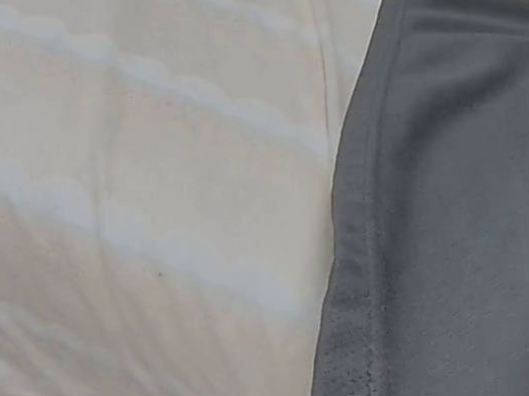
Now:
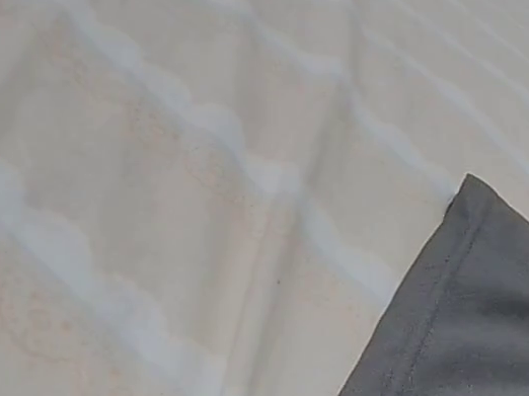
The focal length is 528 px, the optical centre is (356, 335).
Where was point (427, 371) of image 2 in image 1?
[411, 25]
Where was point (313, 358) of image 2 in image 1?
[353, 24]
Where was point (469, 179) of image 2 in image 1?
out of view
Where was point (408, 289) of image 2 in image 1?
out of view
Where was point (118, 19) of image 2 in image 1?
out of view
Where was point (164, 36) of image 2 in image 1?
out of view
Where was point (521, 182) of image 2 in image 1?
out of view
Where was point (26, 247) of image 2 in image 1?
out of view
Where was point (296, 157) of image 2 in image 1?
out of view
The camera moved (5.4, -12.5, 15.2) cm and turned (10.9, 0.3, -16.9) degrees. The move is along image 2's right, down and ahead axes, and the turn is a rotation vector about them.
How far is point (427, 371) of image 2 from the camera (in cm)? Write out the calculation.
In image 1: (411, 25)
Lens distortion: too large to triangulate
Depth: about 17.0 cm
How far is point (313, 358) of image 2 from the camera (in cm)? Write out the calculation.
In image 1: (353, 24)
Lens distortion: too large to triangulate
Depth: about 15.5 cm
